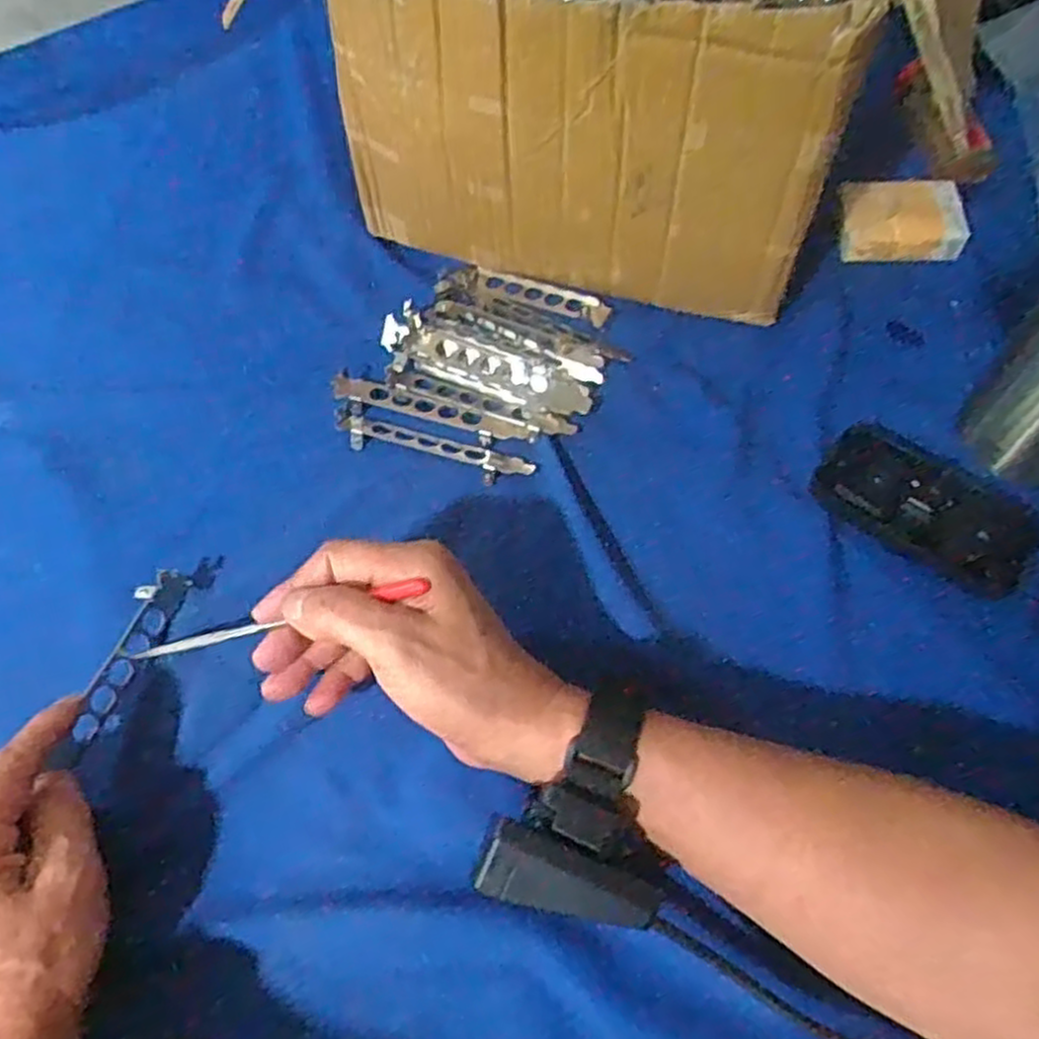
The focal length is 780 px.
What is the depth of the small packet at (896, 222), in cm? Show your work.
Endpoints: (840, 221), (967, 222)
True size: about 8.4 cm
Apparent size = sqrt((967 - 840)^2 + (222 - 221)^2) = 127 px
Distance from the camera = focal length * true size / apparent size = 780 * 8.4 / 127 = 51.6 cm
